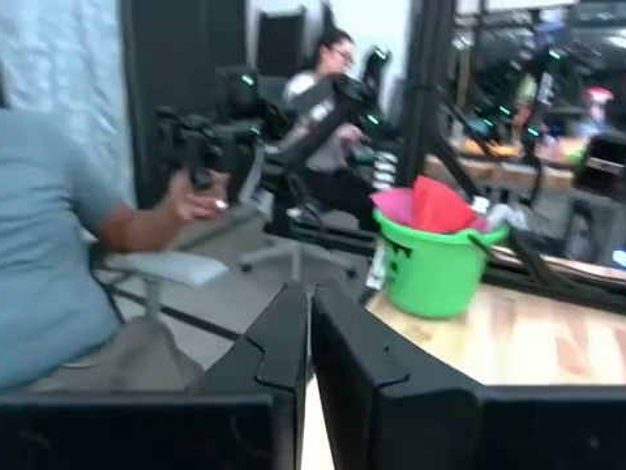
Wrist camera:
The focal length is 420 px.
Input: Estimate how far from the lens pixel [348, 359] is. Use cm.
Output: It's about 6.9 centimetres away.
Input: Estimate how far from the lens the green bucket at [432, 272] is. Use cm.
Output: It's about 55.0 centimetres away.
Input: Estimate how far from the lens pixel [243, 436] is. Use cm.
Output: It's about 3.6 centimetres away.
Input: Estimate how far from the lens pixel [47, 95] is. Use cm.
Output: It's about 209.8 centimetres away.
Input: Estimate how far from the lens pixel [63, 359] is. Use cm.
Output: It's about 64.5 centimetres away.
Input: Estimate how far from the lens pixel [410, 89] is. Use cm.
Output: It's about 66.4 centimetres away.
